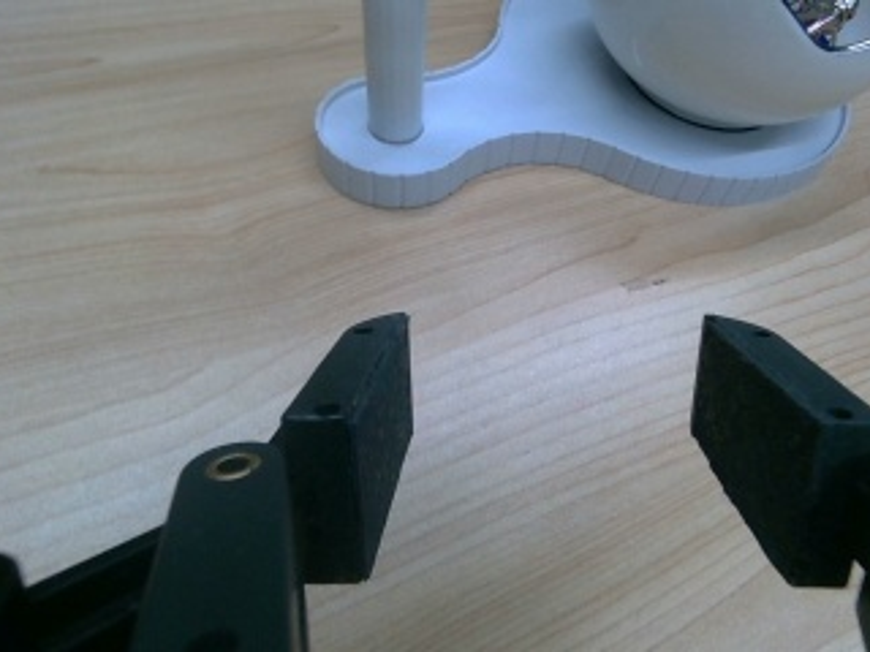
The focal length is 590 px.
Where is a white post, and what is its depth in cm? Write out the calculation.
Location: (403, 80)
Edge pixels: (368, 71), (422, 71)
Size in pixels = 422 - 368 = 54 px
Physical size: about 1.8 cm
Distance from the camera = focal length * physical size / size in pixels = 590 * 1.8 / 54 = 19.7 cm
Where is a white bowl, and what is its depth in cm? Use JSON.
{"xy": [724, 58], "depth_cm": 19.5}
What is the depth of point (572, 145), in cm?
23.5
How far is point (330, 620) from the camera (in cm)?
14.3
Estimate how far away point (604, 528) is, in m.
0.166
